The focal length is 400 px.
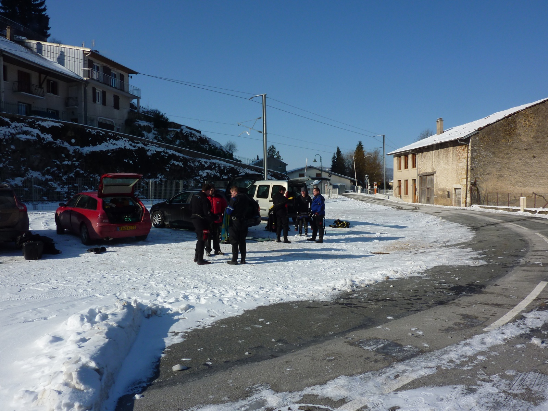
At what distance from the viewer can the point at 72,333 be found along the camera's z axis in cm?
446

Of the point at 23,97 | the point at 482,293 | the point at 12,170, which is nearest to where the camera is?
the point at 482,293

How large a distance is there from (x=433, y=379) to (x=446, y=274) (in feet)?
17.5

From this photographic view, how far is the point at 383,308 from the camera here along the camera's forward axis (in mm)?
5938

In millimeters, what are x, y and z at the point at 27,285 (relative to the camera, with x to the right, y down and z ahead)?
(-4448, 1437, 7258)

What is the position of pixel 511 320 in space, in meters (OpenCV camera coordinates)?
(3.03, 1.46, 5.13)

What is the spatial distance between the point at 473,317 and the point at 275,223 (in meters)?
9.87

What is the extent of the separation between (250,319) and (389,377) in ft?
7.66

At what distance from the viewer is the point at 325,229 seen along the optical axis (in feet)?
54.6

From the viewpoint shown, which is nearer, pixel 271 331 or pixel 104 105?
pixel 271 331

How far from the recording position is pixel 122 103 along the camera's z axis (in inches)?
1745

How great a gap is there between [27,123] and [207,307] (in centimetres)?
2863

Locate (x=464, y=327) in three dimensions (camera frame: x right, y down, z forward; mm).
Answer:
(2352, 1500, 4953)

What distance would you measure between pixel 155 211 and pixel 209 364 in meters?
11.9

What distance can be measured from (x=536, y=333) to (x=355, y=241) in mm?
9081

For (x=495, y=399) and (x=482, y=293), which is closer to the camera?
(x=495, y=399)

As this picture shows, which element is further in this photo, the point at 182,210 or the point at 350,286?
the point at 182,210

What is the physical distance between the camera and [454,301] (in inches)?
244

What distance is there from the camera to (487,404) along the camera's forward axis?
10.3 ft

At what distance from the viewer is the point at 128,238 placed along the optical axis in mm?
13031

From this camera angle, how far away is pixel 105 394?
3387 mm

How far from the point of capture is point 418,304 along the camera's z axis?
6082 millimetres

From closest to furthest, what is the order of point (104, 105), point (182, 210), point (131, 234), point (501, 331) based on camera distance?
point (501, 331), point (131, 234), point (182, 210), point (104, 105)
